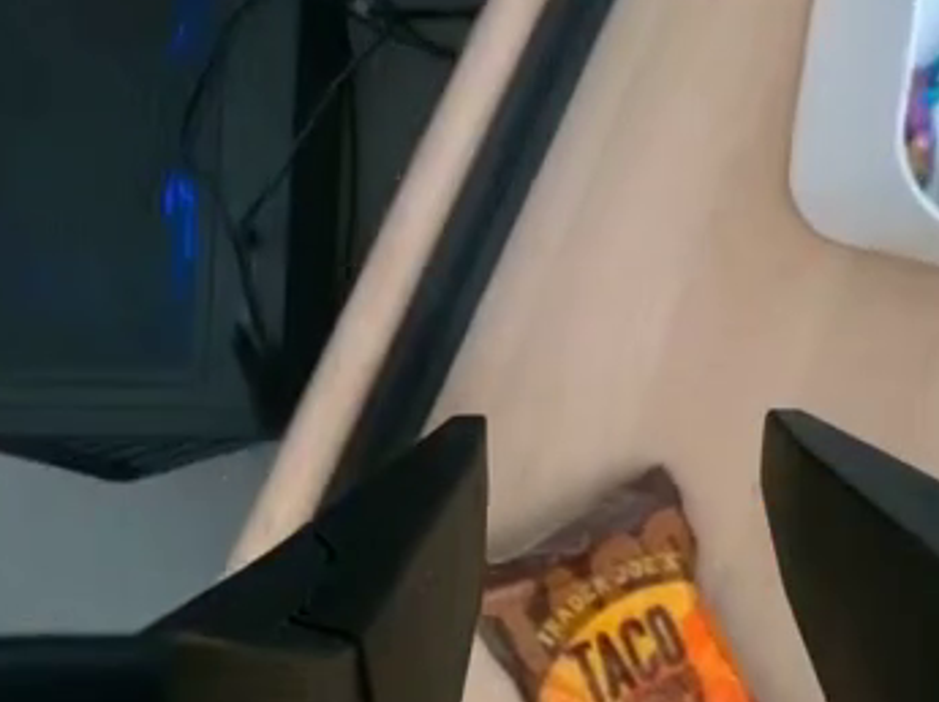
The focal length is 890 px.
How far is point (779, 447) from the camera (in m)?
0.100
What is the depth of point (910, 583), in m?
0.071
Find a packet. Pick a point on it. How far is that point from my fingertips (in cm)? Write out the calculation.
Where the fingertips would meet: pixel (619, 440), depth ≈ 11.0 cm
Packet: pixel (600, 627), depth ≈ 26.7 cm
Ahead = object depth − fingertip depth = 26.7 − 11.0 = 15.7 cm
Right of the fingertips ≈ 0.9 cm
Down from the fingertips ≈ 8.4 cm
Straight-line distance = √(ahead² + right² + down²) = √(15.7² + 0.9² + 8.4²) = 17.8 cm
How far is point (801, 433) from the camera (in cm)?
9.6
